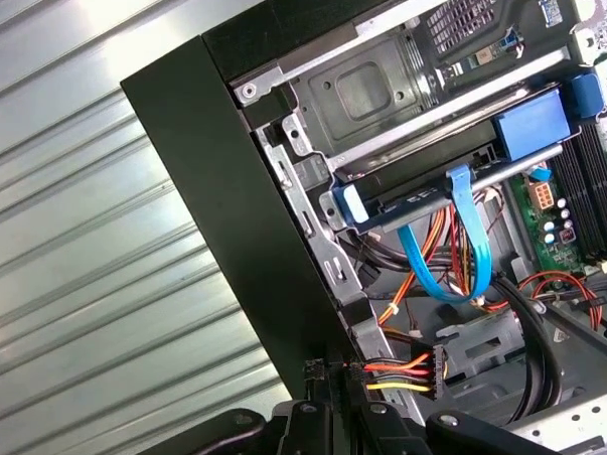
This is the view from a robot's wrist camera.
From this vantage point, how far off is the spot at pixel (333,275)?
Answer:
About 168 millimetres.
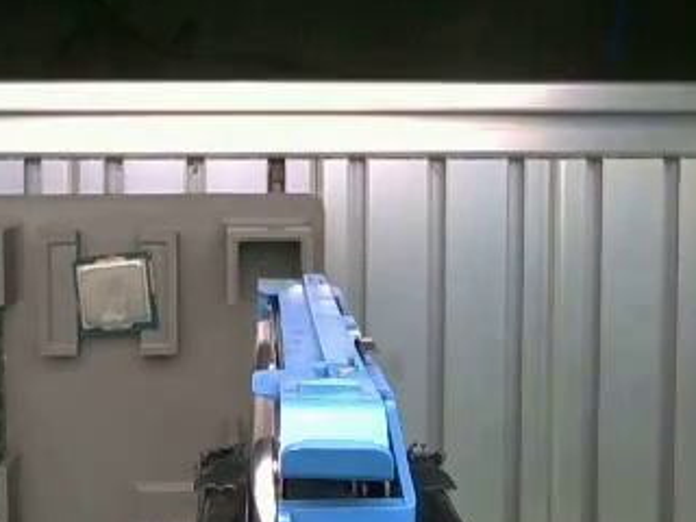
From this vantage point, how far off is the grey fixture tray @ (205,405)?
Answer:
About 422 millimetres.
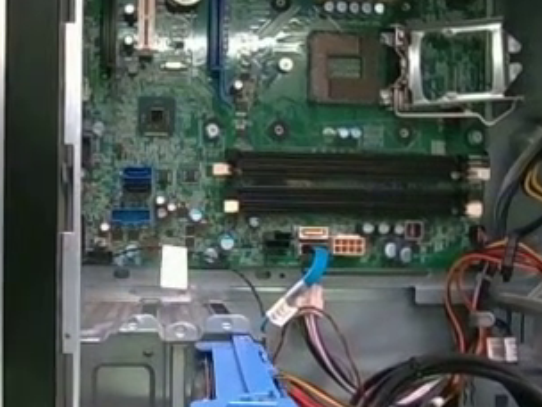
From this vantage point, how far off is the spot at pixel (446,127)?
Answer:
About 436 millimetres.
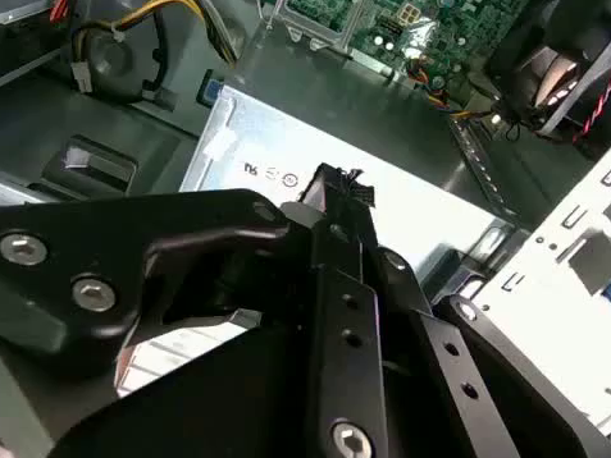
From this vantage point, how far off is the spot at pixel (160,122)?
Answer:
About 360 millimetres.
